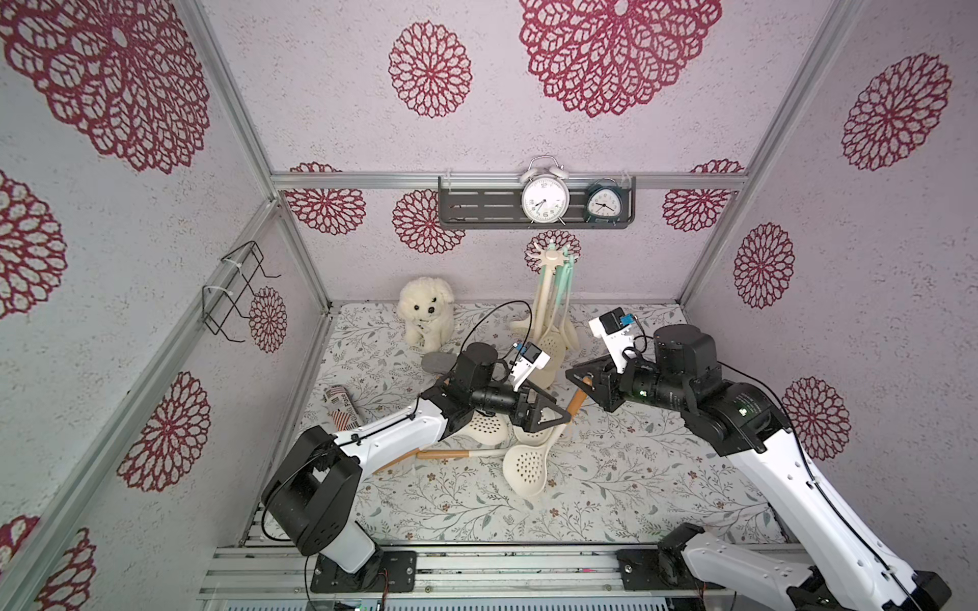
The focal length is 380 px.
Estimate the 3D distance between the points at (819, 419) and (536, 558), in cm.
65.1
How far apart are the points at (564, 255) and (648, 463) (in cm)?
53.7
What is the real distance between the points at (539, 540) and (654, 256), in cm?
86.5
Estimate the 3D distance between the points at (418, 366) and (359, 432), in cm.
57.3
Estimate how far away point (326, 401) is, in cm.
97.4
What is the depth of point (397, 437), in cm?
52.7
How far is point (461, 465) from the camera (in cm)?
89.8
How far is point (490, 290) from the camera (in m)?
1.256
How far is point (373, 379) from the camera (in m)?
1.051
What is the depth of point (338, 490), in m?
0.432
